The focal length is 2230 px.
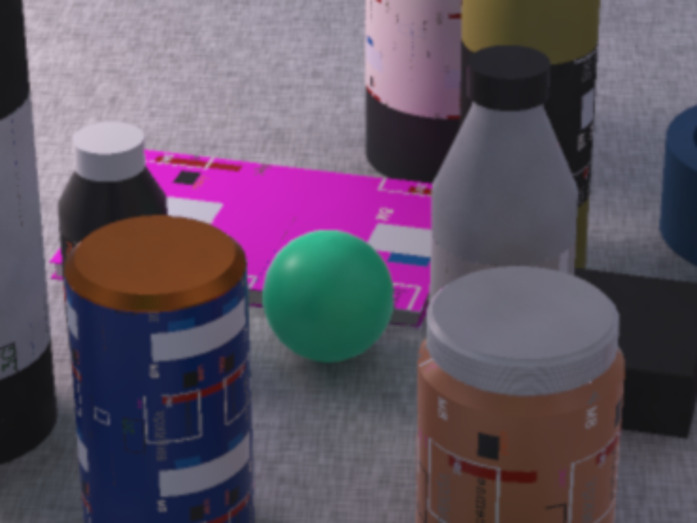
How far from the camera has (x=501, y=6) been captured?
3.110 ft

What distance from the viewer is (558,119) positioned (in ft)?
3.187

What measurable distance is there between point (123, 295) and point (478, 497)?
0.142m

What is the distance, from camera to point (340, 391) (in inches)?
37.19

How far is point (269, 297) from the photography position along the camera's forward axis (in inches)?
37.21

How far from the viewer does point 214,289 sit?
783 millimetres

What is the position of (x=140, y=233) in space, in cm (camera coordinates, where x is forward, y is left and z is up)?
(81.4, 7.6, 1.0)

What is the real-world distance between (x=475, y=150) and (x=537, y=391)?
11.0cm

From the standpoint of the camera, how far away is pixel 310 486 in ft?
2.903

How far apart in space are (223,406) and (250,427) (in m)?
0.028

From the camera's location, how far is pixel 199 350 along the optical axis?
787mm

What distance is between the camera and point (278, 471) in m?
0.894

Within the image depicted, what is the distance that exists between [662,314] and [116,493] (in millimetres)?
257

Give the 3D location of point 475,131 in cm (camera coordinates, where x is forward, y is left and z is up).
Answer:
(82.0, -4.7, 4.8)
